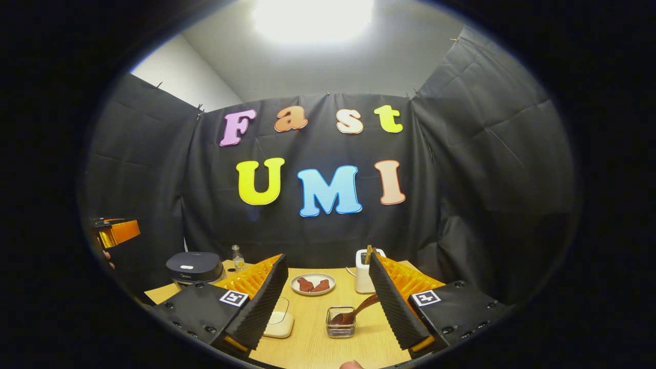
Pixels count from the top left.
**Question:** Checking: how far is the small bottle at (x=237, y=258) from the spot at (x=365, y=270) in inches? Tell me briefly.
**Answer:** I get 25.0 inches.

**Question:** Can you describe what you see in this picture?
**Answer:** Through a round fisheye view, I see two gripper jaws over a wooden table with a plate, a clear container and other items, in front of a dark curtain with colourful letters spelling 'Fast UMI'.

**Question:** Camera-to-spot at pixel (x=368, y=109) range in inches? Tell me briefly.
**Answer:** I'd estimate 42.7 inches.

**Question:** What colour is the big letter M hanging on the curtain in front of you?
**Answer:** The letter M is light blue.

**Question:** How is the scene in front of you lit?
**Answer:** Brightly, from an overhead light.

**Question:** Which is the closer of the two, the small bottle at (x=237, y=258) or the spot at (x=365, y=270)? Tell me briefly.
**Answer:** That's the spot at (x=365, y=270).

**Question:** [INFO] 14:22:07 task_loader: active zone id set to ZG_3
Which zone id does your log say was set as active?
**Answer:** The active zone id was set to ZG_3.

